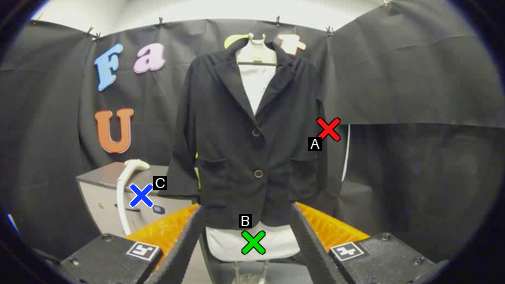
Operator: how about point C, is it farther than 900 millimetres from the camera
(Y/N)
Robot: N
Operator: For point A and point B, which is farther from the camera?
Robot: Point A
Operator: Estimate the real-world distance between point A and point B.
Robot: 816 millimetres
